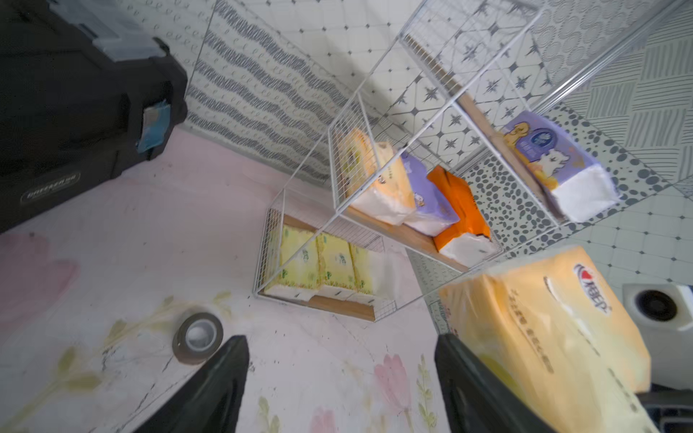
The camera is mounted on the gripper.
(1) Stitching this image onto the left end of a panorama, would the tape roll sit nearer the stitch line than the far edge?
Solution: no
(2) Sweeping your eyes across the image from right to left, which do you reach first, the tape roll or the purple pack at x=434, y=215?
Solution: the purple pack
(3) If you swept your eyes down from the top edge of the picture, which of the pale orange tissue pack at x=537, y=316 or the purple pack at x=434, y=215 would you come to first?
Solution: the purple pack
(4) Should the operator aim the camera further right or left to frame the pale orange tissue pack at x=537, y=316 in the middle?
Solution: right
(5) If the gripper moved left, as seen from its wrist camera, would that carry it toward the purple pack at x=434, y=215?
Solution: no
